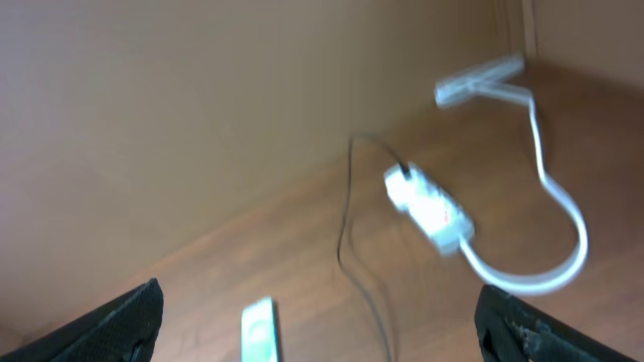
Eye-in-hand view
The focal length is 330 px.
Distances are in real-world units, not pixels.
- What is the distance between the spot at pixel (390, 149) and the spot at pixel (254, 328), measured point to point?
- 48.1 cm.
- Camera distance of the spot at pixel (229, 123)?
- 73.6 cm.
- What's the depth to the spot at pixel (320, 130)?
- 79.5 cm.
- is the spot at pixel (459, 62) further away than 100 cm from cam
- No.
